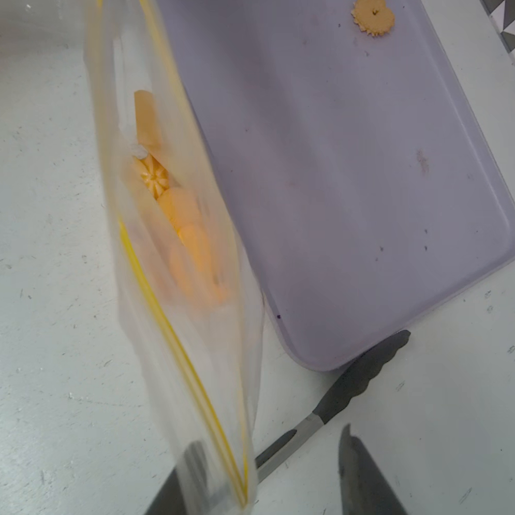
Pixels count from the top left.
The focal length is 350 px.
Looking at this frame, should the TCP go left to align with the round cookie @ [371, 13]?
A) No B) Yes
A
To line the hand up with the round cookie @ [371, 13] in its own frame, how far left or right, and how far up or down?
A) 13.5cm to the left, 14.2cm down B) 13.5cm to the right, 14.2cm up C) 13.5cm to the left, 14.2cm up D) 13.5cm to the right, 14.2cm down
B
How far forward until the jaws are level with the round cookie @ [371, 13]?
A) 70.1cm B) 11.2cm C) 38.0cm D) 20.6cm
C
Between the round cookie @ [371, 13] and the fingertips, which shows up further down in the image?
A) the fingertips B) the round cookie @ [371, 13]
A
